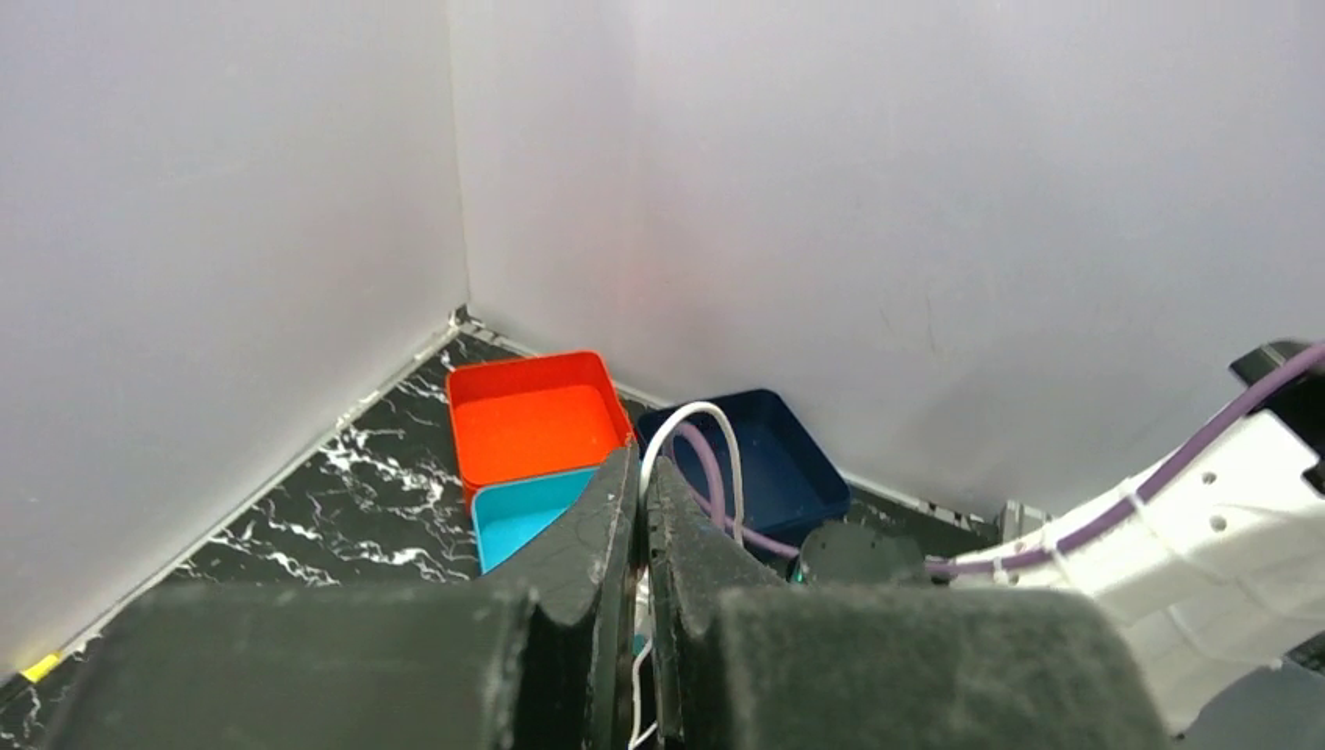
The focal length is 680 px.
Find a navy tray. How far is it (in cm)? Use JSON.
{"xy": [797, 492], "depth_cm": 76.3}
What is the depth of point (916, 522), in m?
0.746
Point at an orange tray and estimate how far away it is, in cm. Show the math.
Position in the image: (539, 422)
Edge pixels: (455, 440), (613, 386)
Size in pixels = √((613 - 455)² + (440 - 386)²) = 167 px
Real size ≈ 19.6 cm
Depth = focal length · real size / size in pixels = 680 · 19.6 / 167 = 79.8 cm
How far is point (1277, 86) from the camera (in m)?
0.464
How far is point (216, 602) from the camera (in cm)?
3.3
